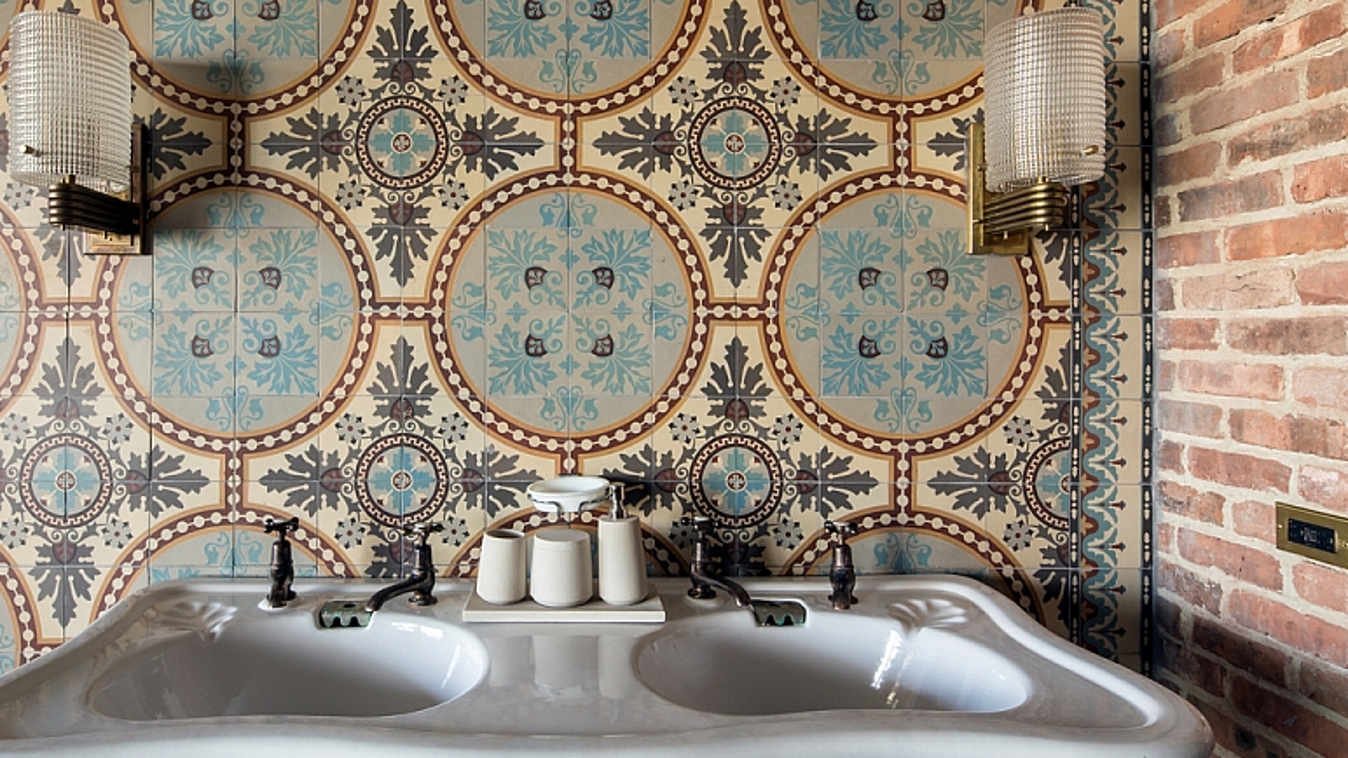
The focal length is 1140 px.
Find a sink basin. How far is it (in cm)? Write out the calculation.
Position in the image: (285, 666)
Opposite edges: (96, 680), (484, 662)
Span in pixels = sqrt((484 - 96)**2 + (680 - 662)**2) = 388 px
Actual span ~ 51.5 cm
Distance = focal length * actual span / span in pixels = 1140 * 51.5 / 388 = 151.3 cm
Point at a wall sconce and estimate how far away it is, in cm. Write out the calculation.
Position in the image: (1036, 126)
Opposite edges: (1001, 254), (1067, 7)
Span in pixels = sqrt((1067 - 1001)**2 + (254 - 7)**2) = 256 px
Actual span ~ 33.4 cm
Distance = focal length * actual span / span in pixels = 1140 * 33.4 / 256 = 148.7 cm
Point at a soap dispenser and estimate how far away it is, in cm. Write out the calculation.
Position in the image: (620, 554)
Opposite edges: (617, 484), (624, 605)
Span in pixels = sqrt((624 - 617)**2 + (605 - 484)**2) = 121 px
Actual span ~ 15.9 cm
Distance = focal length * actual span / span in pixels = 1140 * 15.9 / 121 = 149.8 cm
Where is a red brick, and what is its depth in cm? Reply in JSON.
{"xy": [1287, 236], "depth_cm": 140.1}
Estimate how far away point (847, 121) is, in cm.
166.0
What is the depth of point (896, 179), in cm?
166.3
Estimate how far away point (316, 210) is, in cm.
166.0
